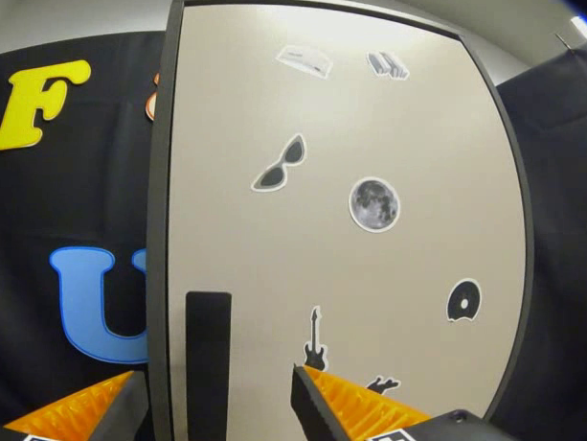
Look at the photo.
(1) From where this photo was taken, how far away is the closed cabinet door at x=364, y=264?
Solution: approx. 0.231 meters
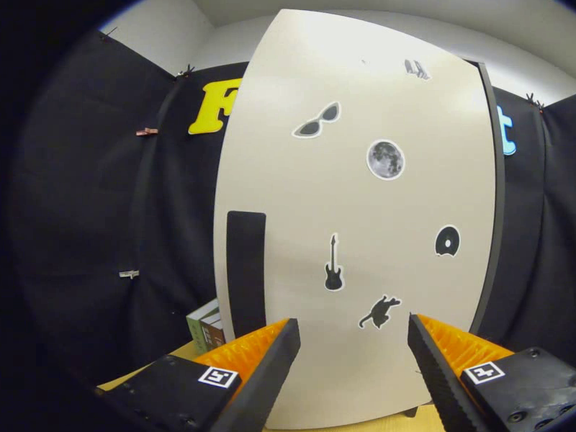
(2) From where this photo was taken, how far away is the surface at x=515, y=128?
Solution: approx. 0.589 meters
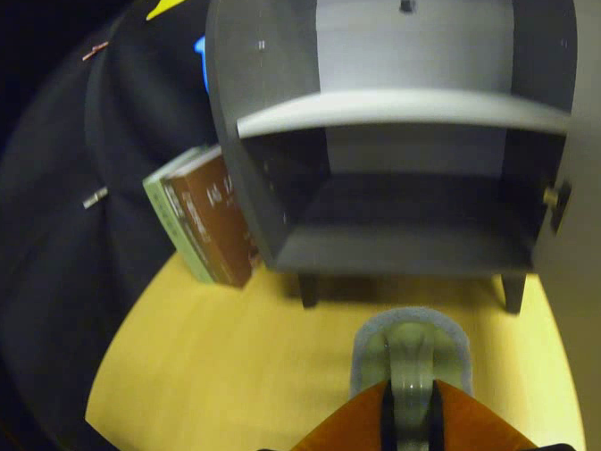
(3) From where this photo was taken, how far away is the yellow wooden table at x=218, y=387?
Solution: approx. 0.349 meters
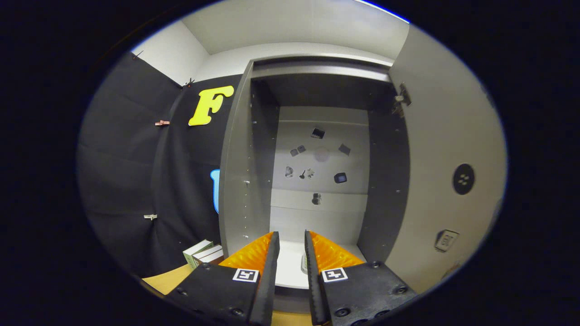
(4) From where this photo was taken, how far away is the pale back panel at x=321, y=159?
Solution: approx. 0.499 meters
